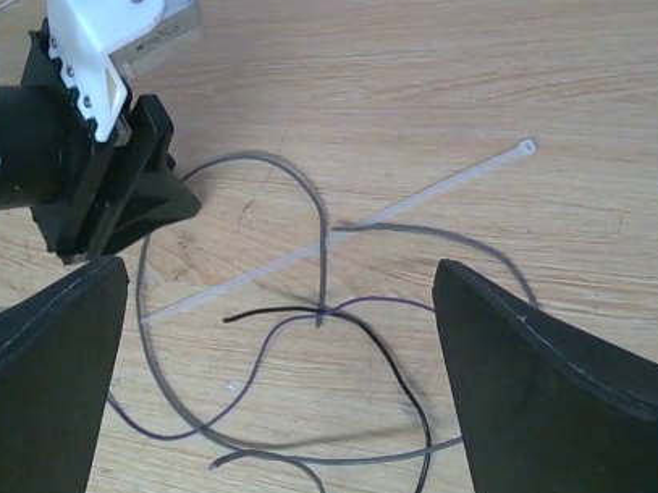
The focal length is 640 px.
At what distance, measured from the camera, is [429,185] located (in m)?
0.367

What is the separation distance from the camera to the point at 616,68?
35.9 cm

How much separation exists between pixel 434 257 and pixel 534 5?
6.52 inches

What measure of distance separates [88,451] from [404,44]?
1.070 ft

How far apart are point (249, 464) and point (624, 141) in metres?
0.270

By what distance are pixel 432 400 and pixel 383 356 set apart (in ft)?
0.110

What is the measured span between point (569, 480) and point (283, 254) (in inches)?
11.69

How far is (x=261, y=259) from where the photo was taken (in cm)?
37.8

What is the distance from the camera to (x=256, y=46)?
0.410 metres

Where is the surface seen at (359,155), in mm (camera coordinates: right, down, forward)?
(18, -54, 379)

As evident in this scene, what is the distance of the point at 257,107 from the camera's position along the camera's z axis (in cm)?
40.0

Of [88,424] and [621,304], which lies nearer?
[88,424]

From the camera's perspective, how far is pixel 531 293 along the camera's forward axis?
344mm

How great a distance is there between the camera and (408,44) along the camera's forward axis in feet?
1.274

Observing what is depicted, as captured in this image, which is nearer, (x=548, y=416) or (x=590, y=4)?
(x=548, y=416)

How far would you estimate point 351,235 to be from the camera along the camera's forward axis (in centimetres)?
37.0

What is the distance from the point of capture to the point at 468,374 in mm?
130

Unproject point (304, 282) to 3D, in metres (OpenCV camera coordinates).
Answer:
(-0.014, 0.020, 0.370)

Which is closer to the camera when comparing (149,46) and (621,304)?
(149,46)

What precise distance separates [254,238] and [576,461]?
1.015 feet

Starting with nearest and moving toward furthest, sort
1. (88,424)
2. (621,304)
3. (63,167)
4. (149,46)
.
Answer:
1. (88,424)
2. (149,46)
3. (63,167)
4. (621,304)

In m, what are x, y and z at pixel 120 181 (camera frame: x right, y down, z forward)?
(-0.098, -0.030, 0.292)

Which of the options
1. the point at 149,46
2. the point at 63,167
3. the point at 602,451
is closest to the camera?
the point at 602,451
